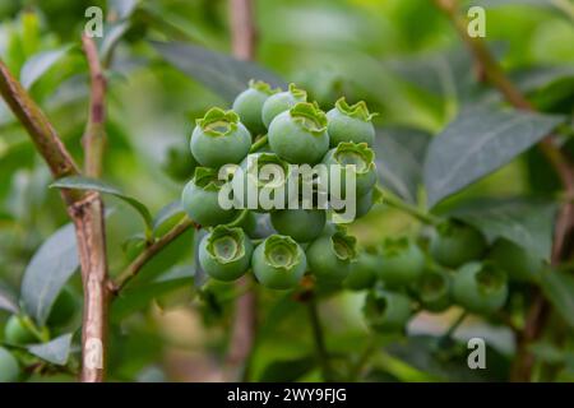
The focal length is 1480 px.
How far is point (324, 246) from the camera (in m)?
0.281
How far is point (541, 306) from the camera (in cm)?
36.2
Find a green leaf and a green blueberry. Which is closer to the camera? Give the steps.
Green leaf: at (480, 147), depth ~ 34.3 cm
Green blueberry: at (300, 134), depth ~ 26.8 cm
Compare the depths: 26.8 < 34.3
Closer to the camera: green blueberry
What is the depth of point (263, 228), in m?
0.292
